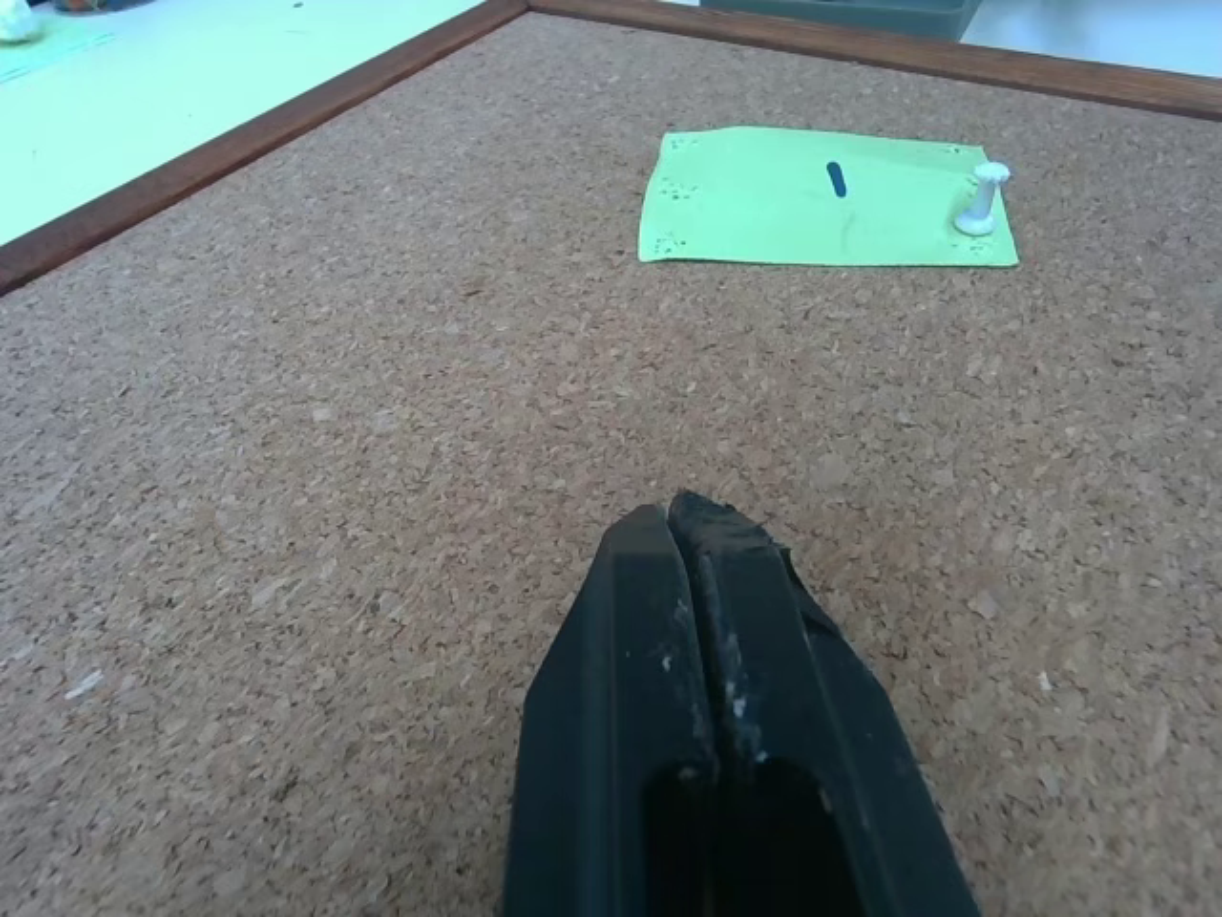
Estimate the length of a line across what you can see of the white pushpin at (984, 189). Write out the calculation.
Real span ~ 1.4 cm
Edges: (970, 233), (993, 163)
Span in the image = sqrt((993 - 970)**2 + (233 - 163)**2) = 74 px
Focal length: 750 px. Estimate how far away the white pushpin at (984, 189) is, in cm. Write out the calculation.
Distance = focal length * real span / span in the image = 750 * 1.4 / 74 = 14.2 cm
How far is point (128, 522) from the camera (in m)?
0.119
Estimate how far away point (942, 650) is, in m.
0.095
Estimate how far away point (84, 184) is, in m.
0.220
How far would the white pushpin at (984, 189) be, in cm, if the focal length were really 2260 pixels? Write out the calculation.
Distance = focal length * real span / span in the image = 2260 * 1.4 / 74 = 42.8 cm
